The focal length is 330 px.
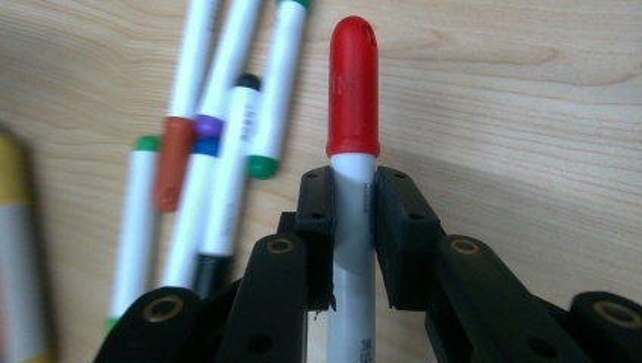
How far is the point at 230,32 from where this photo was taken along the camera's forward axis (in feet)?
0.559

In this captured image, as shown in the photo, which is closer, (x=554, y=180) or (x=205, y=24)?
(x=554, y=180)

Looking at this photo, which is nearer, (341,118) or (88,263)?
(341,118)

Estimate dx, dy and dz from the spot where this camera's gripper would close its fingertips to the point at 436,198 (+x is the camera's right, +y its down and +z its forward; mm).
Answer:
(43, 1, 33)

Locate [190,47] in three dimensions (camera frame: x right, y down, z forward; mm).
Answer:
(-69, -71, 175)

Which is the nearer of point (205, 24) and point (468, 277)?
point (468, 277)

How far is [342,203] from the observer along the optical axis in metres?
0.096

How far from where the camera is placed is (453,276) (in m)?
0.064

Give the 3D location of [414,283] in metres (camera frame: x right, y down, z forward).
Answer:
(0.022, 0.024, 0.078)

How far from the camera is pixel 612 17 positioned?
0.143 meters

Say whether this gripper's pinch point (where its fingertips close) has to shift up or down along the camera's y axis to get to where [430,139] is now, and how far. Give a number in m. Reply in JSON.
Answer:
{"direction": "up", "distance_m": 0.025}

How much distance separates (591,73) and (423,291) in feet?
0.438

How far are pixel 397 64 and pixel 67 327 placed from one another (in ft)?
0.724

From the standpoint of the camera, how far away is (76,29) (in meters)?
0.216

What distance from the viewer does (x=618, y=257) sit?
0.127 metres

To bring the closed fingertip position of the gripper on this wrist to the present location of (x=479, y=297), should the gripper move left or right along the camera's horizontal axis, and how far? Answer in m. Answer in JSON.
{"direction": "right", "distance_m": 0.019}

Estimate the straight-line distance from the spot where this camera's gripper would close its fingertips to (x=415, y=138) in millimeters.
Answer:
60

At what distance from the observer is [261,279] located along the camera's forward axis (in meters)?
0.063

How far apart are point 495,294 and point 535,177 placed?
103 mm

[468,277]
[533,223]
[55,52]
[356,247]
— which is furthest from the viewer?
[55,52]

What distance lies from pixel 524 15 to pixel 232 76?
0.469ft

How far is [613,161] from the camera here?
133mm

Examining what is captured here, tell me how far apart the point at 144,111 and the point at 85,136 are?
0.138ft

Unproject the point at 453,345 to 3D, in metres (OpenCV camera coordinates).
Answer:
(0.026, 0.032, 0.064)

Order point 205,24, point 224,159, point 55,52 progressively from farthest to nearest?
point 55,52 → point 205,24 → point 224,159

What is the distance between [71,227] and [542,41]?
26.2cm

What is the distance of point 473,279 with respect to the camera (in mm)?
62
